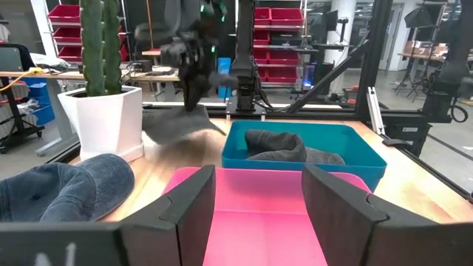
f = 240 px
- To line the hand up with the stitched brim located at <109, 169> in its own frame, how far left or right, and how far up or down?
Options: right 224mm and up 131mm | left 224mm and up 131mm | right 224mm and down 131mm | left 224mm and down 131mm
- left 224mm and down 131mm
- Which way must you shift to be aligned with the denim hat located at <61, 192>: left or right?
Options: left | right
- left
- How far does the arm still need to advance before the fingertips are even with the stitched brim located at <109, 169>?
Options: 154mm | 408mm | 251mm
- 251mm
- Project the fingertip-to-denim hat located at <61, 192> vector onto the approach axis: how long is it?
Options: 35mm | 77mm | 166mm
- 166mm
